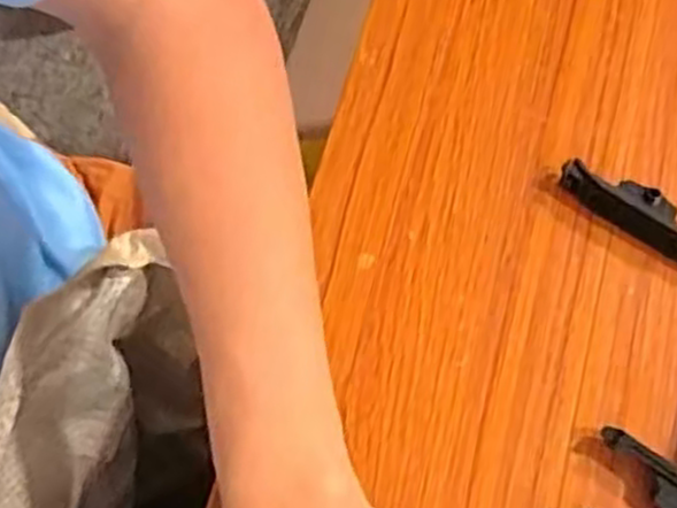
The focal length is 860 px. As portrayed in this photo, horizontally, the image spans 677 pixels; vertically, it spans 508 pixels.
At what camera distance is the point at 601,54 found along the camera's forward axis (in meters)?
0.42

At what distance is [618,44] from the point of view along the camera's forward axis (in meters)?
0.42

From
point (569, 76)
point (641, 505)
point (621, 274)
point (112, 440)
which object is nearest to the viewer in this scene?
point (641, 505)

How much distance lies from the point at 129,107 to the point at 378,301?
0.14 metres

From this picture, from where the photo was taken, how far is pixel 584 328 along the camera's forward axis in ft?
1.21

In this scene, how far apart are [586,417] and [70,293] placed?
25.9 centimetres

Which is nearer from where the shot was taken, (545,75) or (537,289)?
(537,289)

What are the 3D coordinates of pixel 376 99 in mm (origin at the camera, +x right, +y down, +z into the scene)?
(19, -76, 419)

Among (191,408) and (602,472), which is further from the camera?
(191,408)

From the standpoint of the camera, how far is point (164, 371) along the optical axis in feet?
1.81

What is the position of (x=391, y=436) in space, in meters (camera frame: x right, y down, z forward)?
(0.023, 0.077, 0.366)

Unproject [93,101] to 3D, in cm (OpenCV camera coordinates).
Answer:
(-35.0, -21.9, 126.2)

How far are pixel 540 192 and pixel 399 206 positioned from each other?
6.6 cm

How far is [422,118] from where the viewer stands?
1.360 ft

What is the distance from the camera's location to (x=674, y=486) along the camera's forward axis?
0.34m

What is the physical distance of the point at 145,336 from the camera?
539 mm

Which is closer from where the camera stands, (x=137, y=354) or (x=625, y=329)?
(x=625, y=329)

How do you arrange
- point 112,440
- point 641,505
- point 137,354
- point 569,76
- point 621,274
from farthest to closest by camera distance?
point 137,354 → point 112,440 → point 569,76 → point 621,274 → point 641,505

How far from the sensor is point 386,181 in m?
0.41

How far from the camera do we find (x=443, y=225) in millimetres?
394

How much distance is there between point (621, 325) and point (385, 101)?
154mm

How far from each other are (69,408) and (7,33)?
0.94 m

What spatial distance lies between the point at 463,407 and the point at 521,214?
93 millimetres
